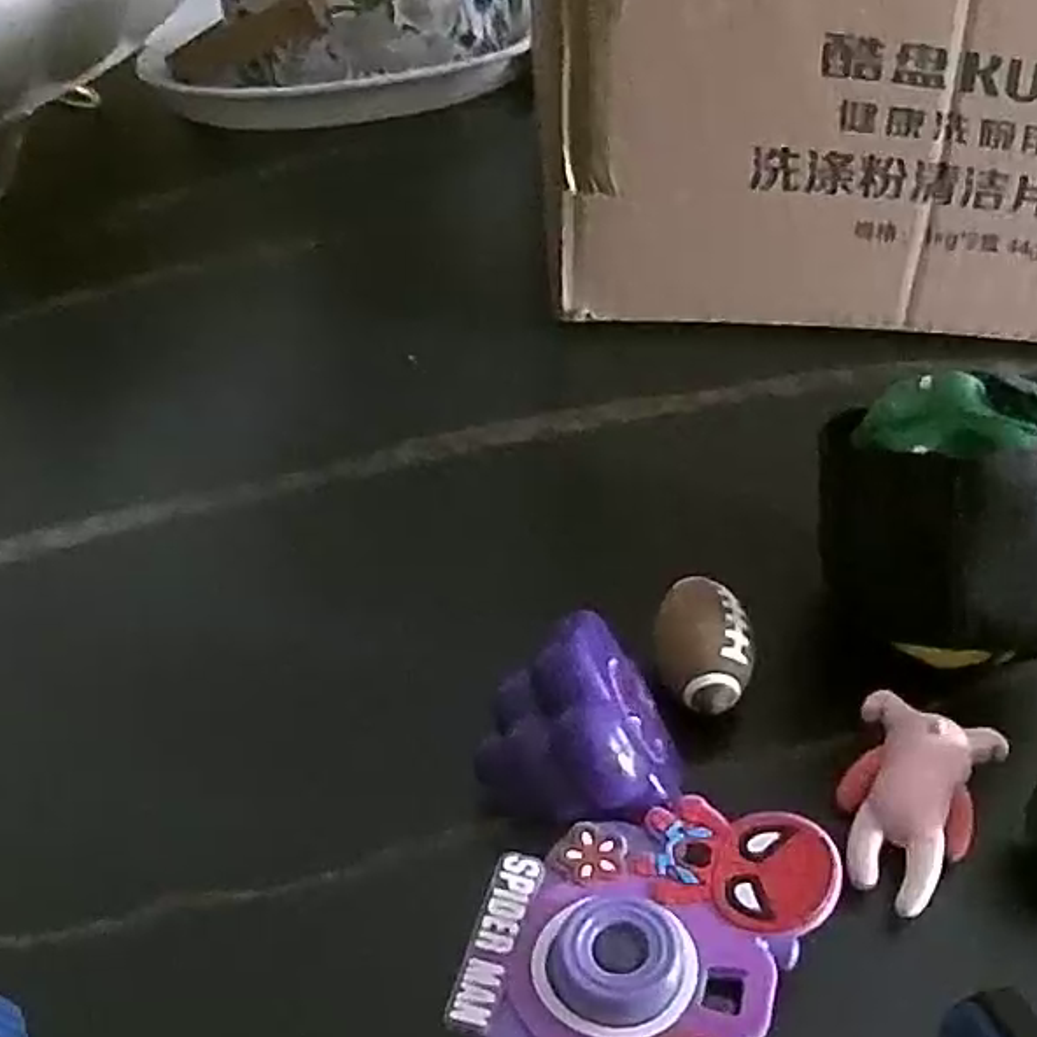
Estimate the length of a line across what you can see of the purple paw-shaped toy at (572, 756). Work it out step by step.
True size: about 2.9 cm
Endpoints: (522, 663), (607, 820)
Size in the image = sqrt((607 - 522)^2 + (820 - 663)^2) = 179 px
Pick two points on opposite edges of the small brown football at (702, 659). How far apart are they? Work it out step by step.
True size: about 2.8 cm
Endpoints: (702, 577), (702, 720)
Size in the image = 720 - 577 = 143 px
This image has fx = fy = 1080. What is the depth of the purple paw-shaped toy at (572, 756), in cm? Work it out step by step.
Depth = focal length * true size / size in the image = 1080 * 2.9 / 179 = 17.5 cm
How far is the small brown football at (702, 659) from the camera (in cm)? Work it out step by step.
Depth = focal length * true size / size in the image = 1080 * 2.8 / 143 = 21.1 cm
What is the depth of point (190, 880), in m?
0.192
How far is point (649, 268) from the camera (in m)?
0.282
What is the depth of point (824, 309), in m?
0.288
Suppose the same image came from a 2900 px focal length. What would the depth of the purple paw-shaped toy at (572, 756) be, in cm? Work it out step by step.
Depth = focal length * true size / size in the image = 2900 * 2.9 / 179 = 47.0 cm
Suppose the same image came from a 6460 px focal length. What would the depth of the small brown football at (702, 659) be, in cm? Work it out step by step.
Depth = focal length * true size / size in the image = 6460 * 2.8 / 143 = 126.5 cm
